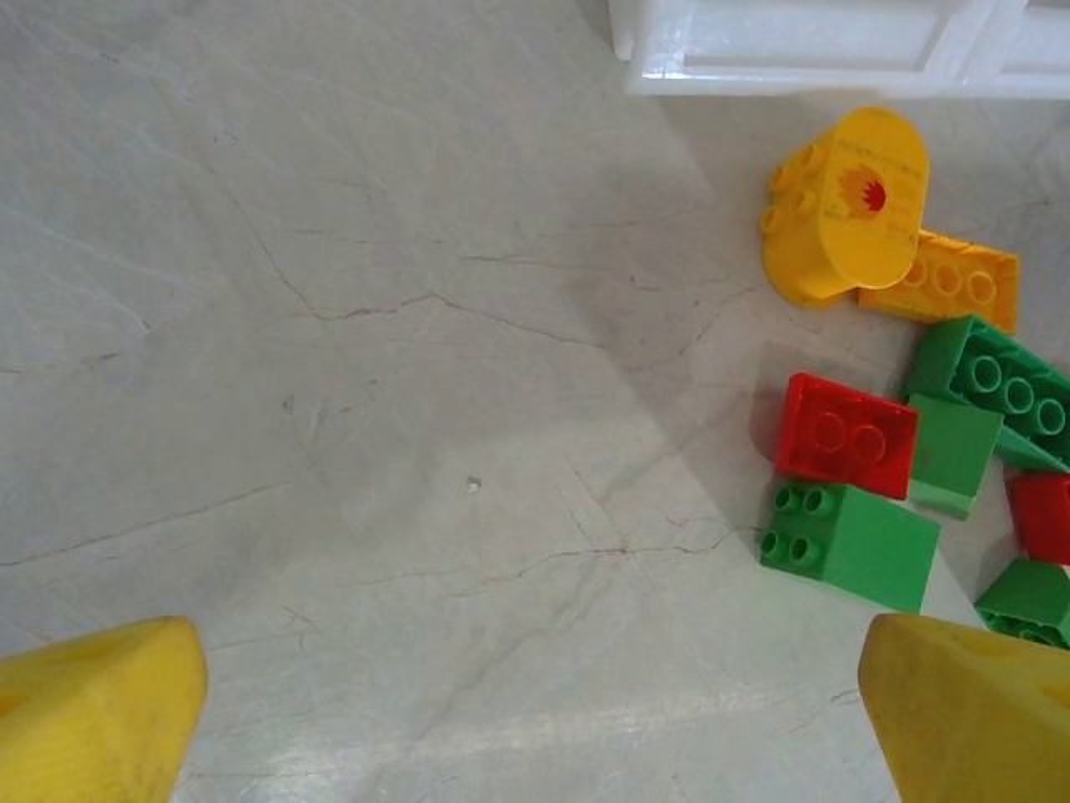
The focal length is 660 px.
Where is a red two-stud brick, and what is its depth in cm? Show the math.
Location: (853, 435)
Endpoints: (839, 481), (857, 393)
Span in the image = sqrt((857 - 839)^2 + (481 - 393)^2) = 90 px
Actual span ≈ 3.1 cm
Depth = focal length * actual span / span in the image = 660 * 3.1 / 90 = 22.7 cm
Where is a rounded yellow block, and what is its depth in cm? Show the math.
Location: (841, 221)
Endpoints: (770, 194), (920, 219)
Span in the image = sqrt((920 - 770)^2 + (219 - 194)^2) = 152 px
Actual span ≈ 4.9 cm
Depth = focal length * actual span / span in the image = 660 * 4.9 / 152 = 21.3 cm
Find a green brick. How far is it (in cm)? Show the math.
Location: (957, 434)
Endpoints: (931, 507), (957, 404)
Span in the image = sqrt((957 - 931)^2 + (507 - 404)^2) = 106 px
Actual span ≈ 3.7 cm
Depth = focal length * actual span / span in the image = 660 * 3.7 / 106 = 23.0 cm
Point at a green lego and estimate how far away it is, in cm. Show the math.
Location: (841, 536)
Endpoints: (836, 585), (867, 492)
Span in the image = sqrt((867 - 836)^2 + (585 - 492)^2) = 98 px
Actual span ≈ 3.1 cm
Depth = focal length * actual span / span in the image = 660 * 3.1 / 98 = 20.9 cm
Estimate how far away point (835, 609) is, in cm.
23.3
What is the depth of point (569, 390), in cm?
21.6
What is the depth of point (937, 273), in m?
0.24
